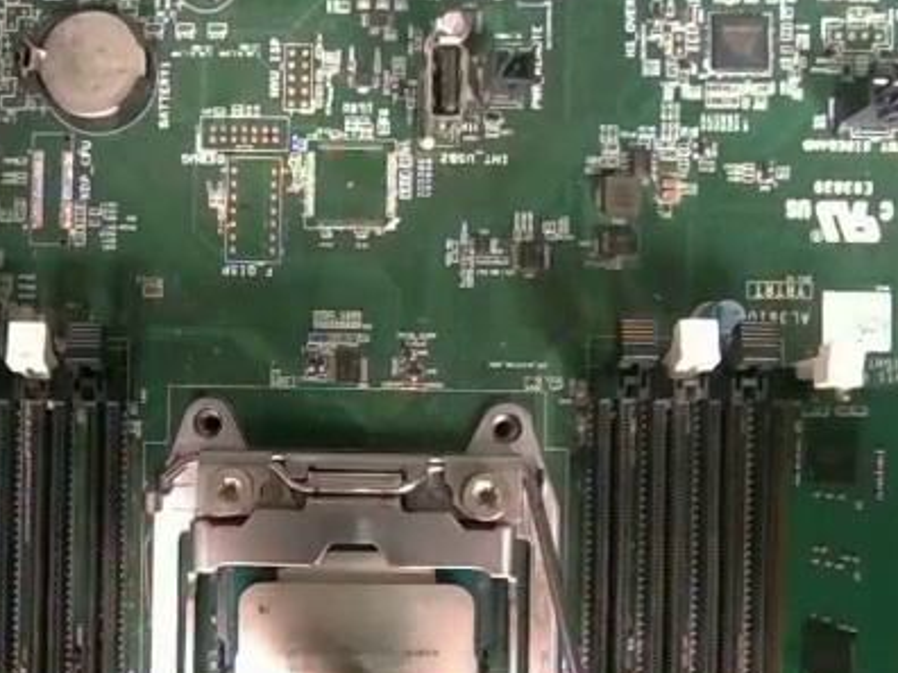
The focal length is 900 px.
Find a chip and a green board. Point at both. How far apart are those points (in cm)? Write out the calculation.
Chip: pixel (738, 35), depth: about 17.0 cm
Green board: pixel (273, 250), depth: about 17.1 cm
Difference across the image: about 9.8 cm
Depth difference = 17.1 - 17.0 = 0.1 cm
Total distance = sqrt(difference across the image^2 + depth difference^2) = sqrt(9.8^2 + 0.1^2) = 9.8 cm
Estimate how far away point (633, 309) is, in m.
0.17
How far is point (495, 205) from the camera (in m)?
0.17
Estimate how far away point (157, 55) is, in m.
0.17
